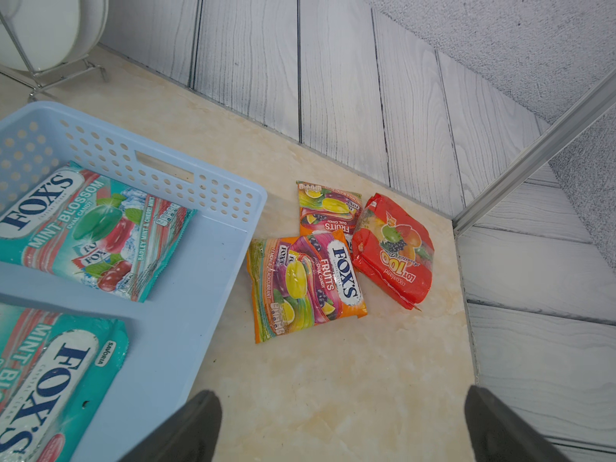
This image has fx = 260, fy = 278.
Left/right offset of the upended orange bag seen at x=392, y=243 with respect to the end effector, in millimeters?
74 mm right
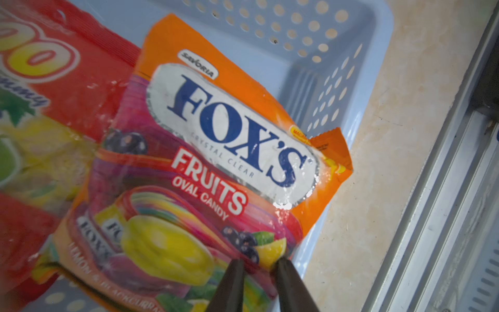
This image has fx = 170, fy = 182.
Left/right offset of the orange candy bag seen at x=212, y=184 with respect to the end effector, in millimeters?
21 mm left
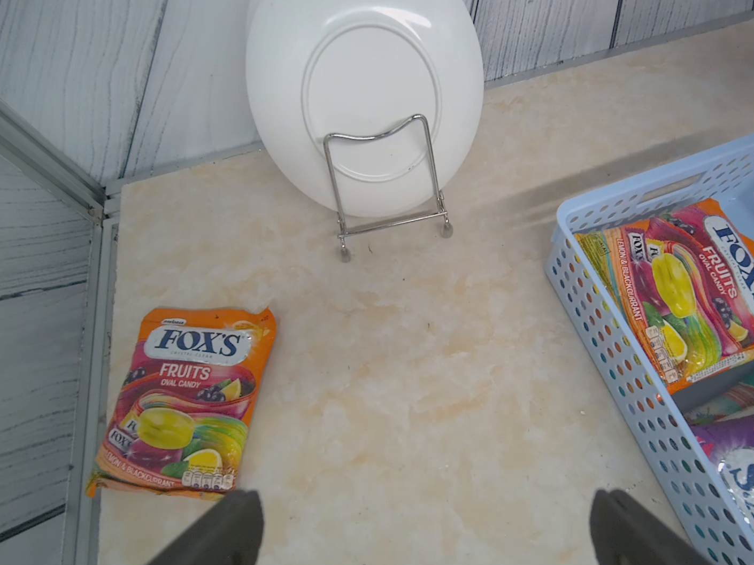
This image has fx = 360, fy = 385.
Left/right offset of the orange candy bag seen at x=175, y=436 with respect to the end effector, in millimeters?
199 mm left
